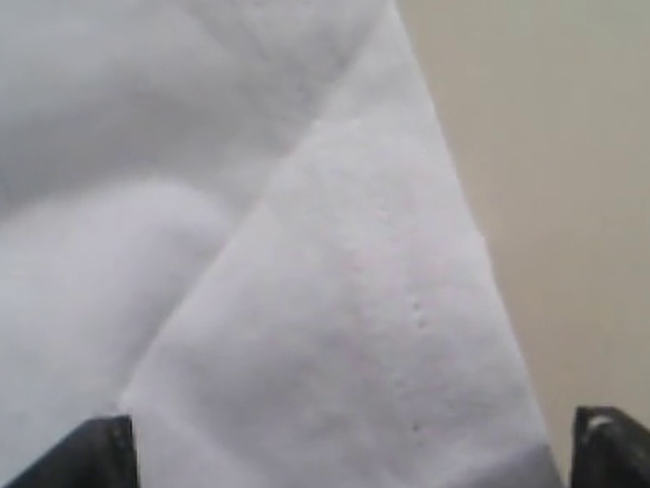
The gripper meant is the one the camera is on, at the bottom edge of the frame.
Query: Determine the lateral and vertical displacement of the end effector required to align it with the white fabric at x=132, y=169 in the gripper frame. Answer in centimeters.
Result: left: 3.5 and up: 3.9
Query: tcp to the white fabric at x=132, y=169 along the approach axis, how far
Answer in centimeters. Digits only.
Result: 2.5
